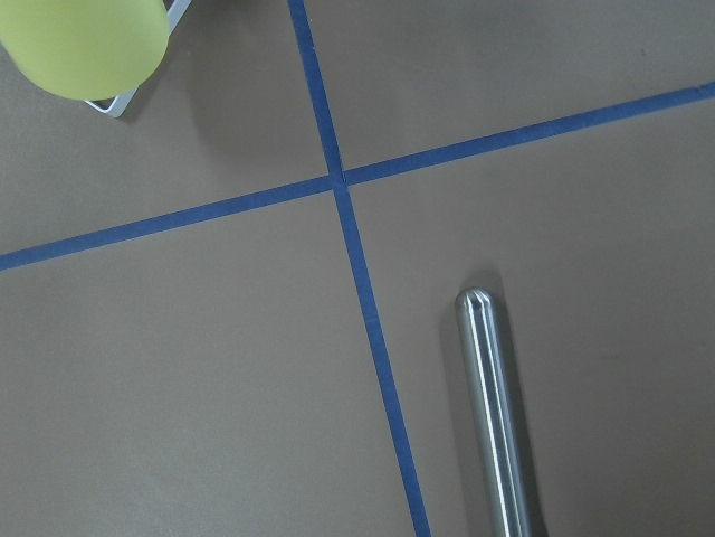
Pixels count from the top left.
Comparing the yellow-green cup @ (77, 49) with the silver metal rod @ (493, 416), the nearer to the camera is the yellow-green cup.
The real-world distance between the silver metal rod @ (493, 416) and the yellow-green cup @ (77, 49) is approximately 29.7 centimeters.
